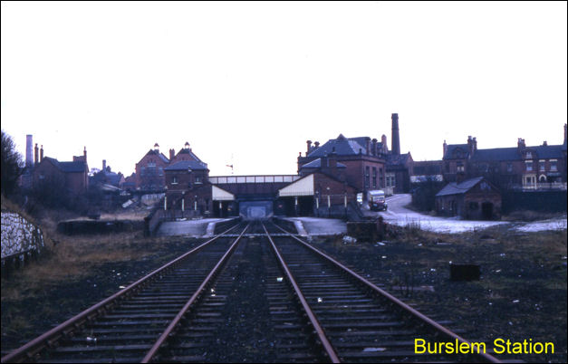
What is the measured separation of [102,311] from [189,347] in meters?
2.51

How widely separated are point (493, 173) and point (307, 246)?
3145 centimetres

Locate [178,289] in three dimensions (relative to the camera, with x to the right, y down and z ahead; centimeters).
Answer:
(-227, 229, 936)

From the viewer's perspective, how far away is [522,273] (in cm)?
1101

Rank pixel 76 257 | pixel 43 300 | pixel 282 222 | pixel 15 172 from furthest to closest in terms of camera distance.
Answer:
pixel 282 222
pixel 15 172
pixel 76 257
pixel 43 300

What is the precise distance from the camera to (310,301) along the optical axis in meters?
8.01

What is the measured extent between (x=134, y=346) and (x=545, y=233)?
21.8 meters

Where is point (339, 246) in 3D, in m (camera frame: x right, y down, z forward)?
(2.46, 2.88, 19.47)

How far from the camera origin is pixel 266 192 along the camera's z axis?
5684 centimetres

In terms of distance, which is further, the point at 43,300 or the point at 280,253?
the point at 280,253

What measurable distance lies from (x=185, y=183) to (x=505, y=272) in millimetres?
53662

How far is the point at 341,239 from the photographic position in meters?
21.9

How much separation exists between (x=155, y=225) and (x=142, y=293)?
72.5ft

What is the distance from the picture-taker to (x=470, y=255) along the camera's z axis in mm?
14836

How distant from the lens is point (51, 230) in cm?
2700

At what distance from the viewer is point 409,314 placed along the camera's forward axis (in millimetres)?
6531

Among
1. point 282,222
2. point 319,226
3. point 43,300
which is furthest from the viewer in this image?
point 282,222

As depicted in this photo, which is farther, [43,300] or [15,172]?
[15,172]

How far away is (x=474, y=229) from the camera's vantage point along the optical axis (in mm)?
24906

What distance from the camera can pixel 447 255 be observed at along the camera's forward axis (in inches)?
584

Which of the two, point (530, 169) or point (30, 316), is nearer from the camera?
point (30, 316)

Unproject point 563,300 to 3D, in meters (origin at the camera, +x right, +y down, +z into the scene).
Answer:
(5.08, 2.15, 7.95)

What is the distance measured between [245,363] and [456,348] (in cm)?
245
